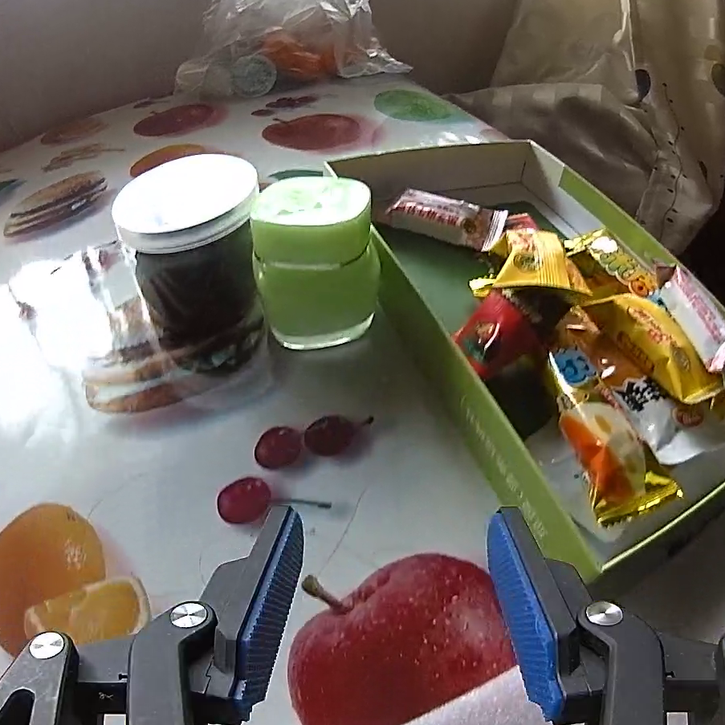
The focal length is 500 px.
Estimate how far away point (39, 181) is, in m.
0.33
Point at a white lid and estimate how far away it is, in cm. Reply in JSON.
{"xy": [182, 205], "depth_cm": 18.9}
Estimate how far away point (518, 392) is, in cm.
20.7
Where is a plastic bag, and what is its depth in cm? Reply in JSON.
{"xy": [289, 20], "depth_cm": 37.2}
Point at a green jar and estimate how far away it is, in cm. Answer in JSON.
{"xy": [315, 262], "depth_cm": 18.3}
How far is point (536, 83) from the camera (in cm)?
61.1
